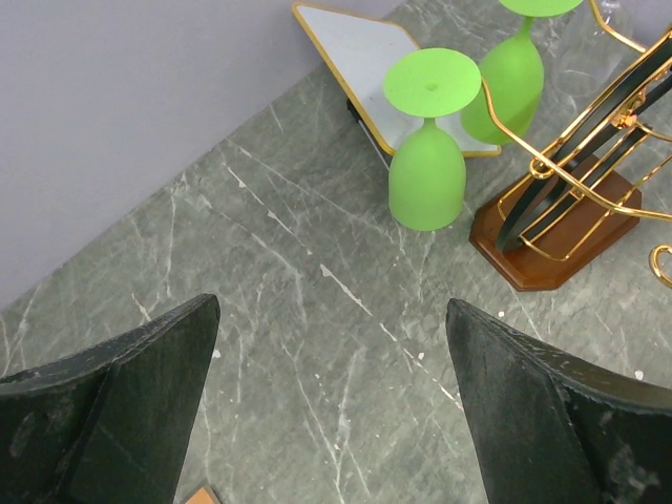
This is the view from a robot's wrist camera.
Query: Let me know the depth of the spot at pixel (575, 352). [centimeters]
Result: 47.8
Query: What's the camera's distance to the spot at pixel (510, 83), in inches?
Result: 16.1
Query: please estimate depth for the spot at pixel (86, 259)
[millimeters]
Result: 603
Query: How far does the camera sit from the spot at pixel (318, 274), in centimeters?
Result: 55.2
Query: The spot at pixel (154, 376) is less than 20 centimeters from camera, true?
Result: Yep.
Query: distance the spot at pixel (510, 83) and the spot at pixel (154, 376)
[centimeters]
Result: 43.0
